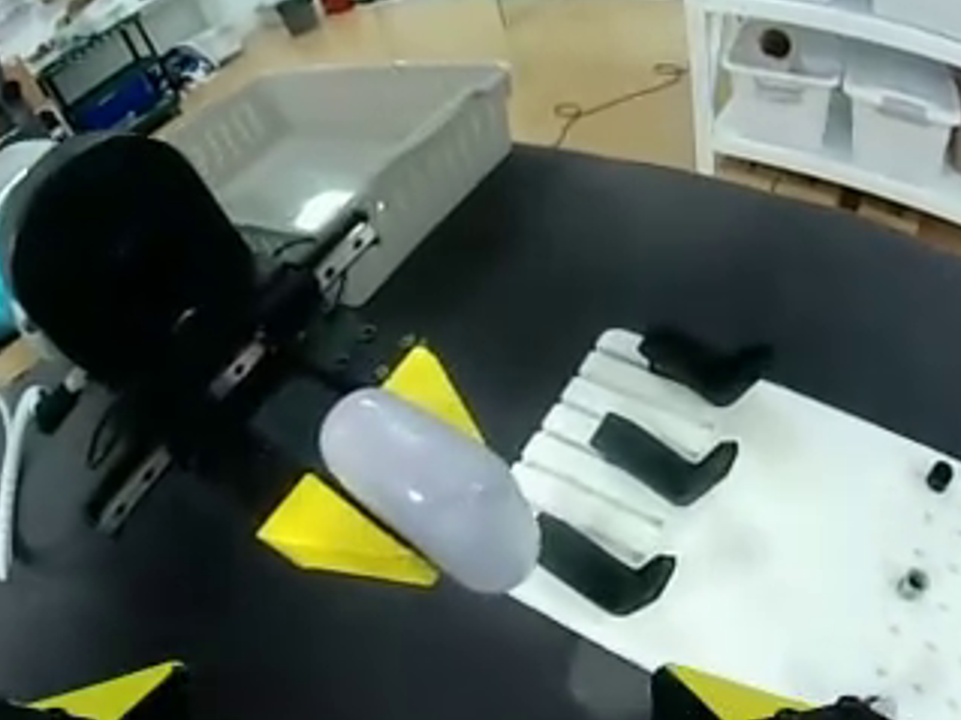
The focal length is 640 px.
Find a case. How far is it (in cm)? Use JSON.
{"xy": [429, 489], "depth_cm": 12.2}
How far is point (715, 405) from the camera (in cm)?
29.4
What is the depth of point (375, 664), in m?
0.278
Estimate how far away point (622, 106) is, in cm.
191.3
